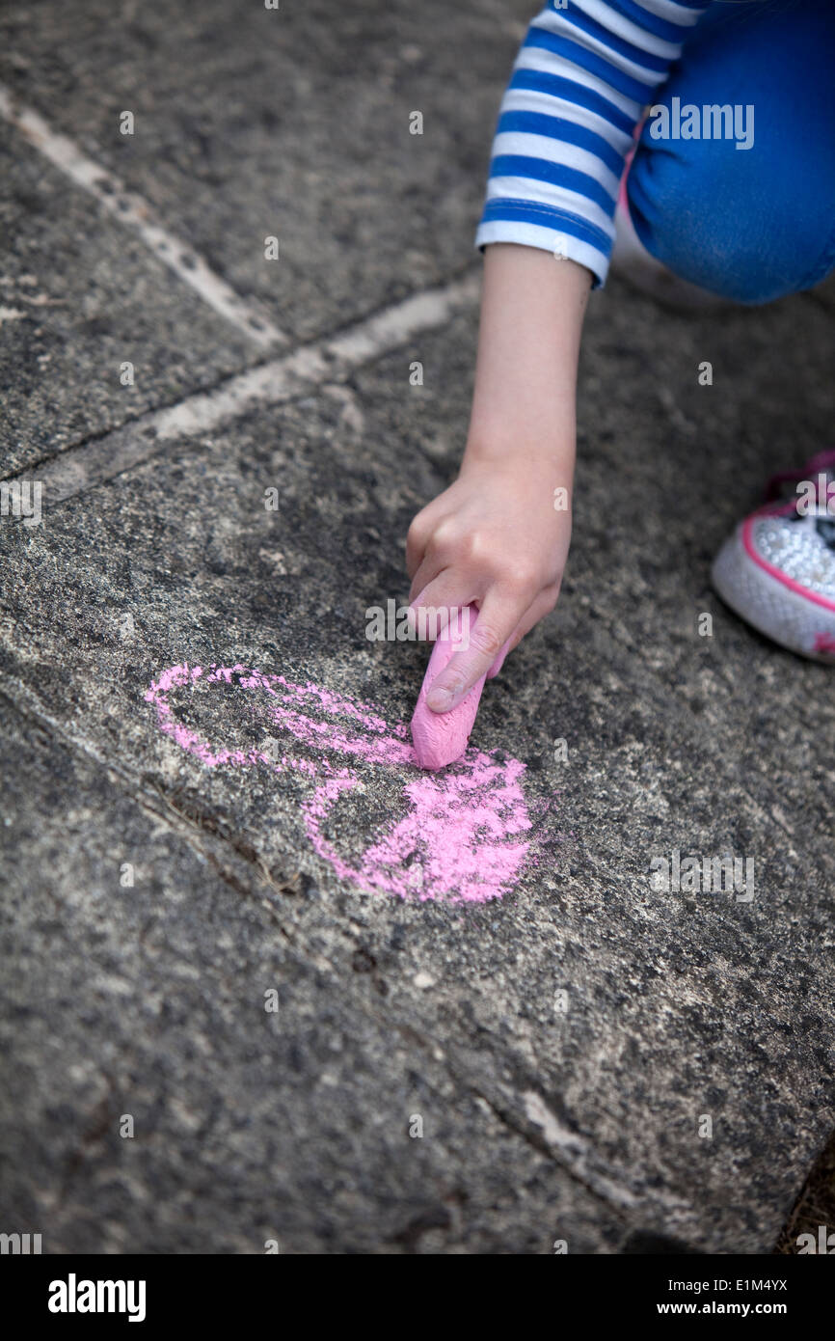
The real width of the pink chalk stick is roughly 0.028m.
